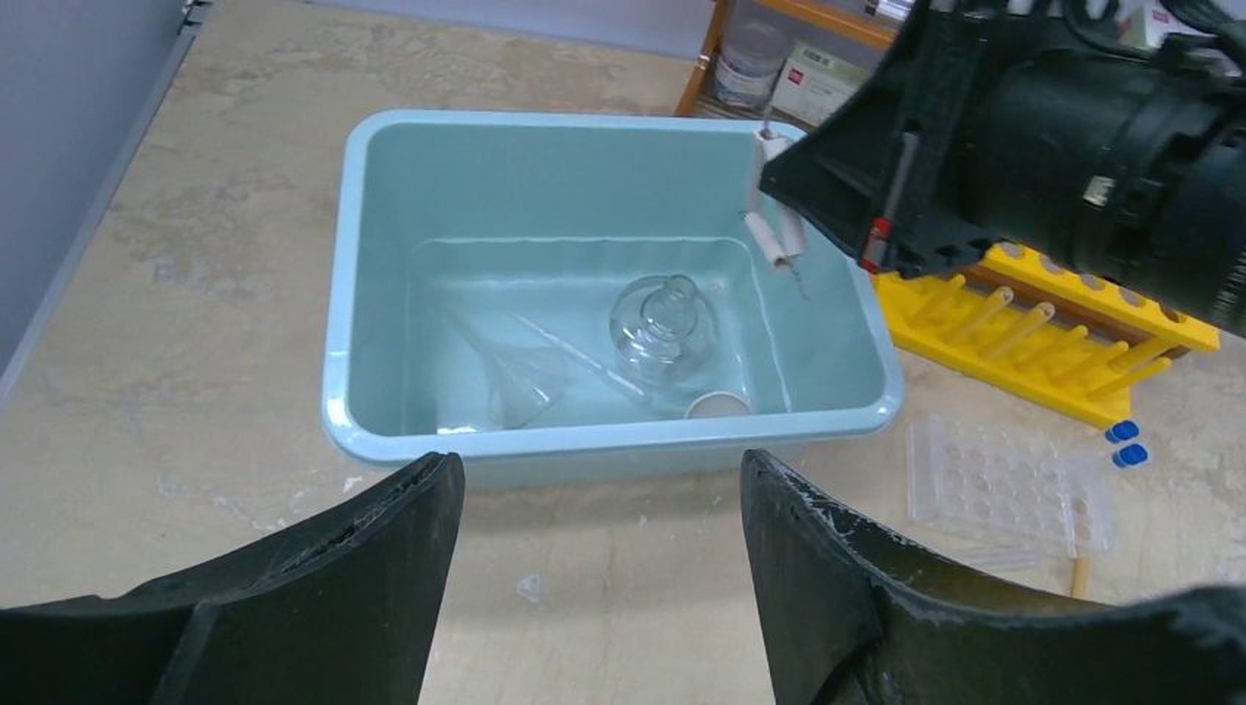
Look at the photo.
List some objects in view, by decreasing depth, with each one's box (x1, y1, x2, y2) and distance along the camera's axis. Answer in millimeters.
- clear plastic jar: [714, 19, 789, 109], 556 mm
- clear plastic well plate: [908, 414, 1117, 557], 476 mm
- yellow test tube rack: [874, 244, 1220, 427], 469 mm
- wooden stick: [1068, 557, 1090, 599], 460 mm
- clear funnel: [447, 311, 570, 429], 452 mm
- light blue plastic bin: [322, 110, 904, 488], 445 mm
- blue tube cap: [1112, 444, 1149, 469], 411 mm

